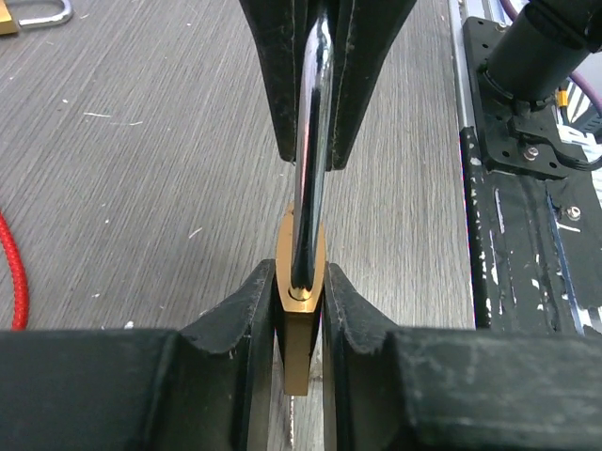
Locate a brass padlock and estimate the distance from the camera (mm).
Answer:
[301, 319], 104 mm

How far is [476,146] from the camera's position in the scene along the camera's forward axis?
29.7 cm

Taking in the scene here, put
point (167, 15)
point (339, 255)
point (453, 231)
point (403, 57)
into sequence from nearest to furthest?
1. point (339, 255)
2. point (453, 231)
3. point (167, 15)
4. point (403, 57)

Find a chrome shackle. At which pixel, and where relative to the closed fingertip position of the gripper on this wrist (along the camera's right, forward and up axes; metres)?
(310, 141), offset (0.004, -0.071, 0.035)

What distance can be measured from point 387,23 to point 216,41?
11.15 inches

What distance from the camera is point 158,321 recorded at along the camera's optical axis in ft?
0.628

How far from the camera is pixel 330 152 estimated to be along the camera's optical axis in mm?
96

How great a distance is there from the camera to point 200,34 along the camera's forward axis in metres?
0.309

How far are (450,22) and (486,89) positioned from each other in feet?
0.394

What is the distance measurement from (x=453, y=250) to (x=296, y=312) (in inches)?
6.94

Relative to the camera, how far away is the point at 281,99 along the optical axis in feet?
0.273

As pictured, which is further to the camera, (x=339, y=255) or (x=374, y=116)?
(x=374, y=116)

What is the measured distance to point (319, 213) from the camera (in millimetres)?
92

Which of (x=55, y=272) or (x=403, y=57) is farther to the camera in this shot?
(x=403, y=57)

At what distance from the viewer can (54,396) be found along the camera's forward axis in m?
0.031

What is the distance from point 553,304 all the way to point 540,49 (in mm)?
192

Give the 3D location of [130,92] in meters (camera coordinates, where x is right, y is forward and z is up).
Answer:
(-0.124, 0.264, 0.097)

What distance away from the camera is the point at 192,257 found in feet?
0.694

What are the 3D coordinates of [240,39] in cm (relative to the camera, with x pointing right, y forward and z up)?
(-5.2, 31.4, 16.1)
